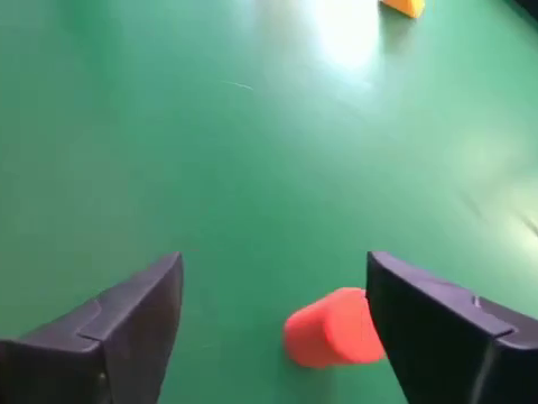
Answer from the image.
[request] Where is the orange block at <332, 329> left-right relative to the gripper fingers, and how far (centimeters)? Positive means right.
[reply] 2.6
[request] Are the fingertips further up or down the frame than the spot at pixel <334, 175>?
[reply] down
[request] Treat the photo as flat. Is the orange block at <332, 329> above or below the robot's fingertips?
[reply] below
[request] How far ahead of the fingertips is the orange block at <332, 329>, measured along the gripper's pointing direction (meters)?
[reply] 0.026
